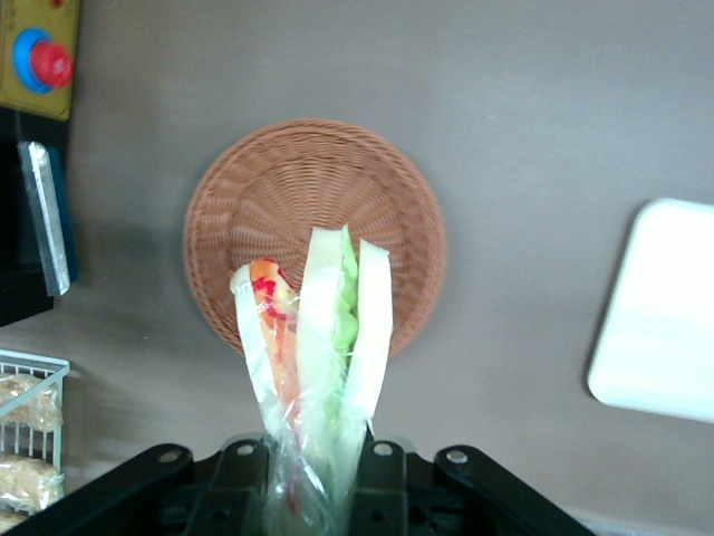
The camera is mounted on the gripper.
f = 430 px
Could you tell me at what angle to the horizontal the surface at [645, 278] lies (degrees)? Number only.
1

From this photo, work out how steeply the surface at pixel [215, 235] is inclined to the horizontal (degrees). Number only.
55

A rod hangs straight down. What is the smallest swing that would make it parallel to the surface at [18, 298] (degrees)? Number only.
2

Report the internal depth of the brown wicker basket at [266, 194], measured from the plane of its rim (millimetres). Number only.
46

